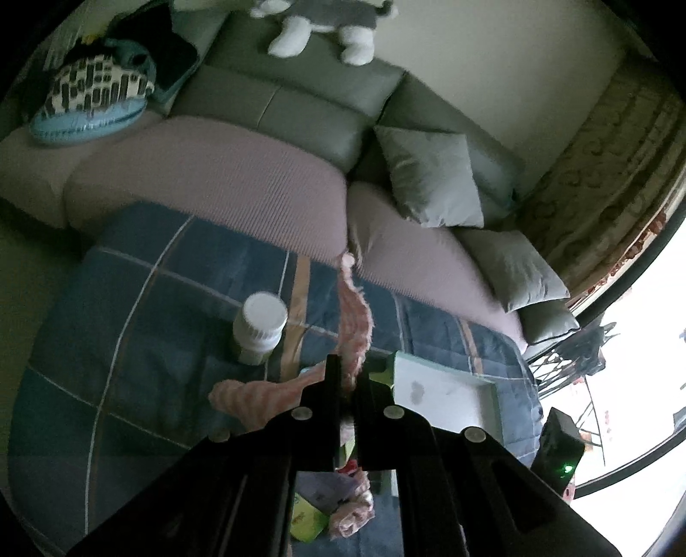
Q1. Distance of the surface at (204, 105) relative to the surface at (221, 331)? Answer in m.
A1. roughly 0.881 metres

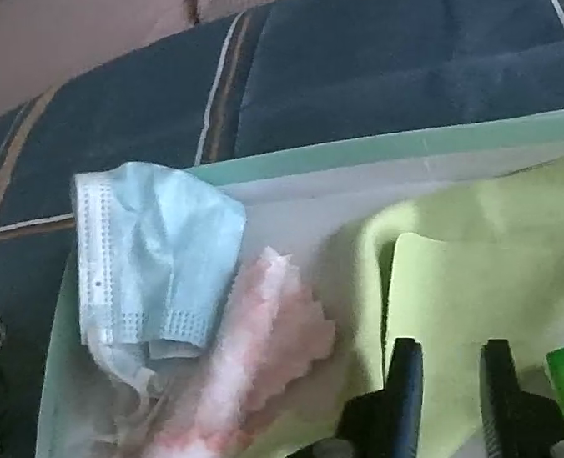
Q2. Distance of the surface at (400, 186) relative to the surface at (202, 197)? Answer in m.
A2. roughly 0.083 metres

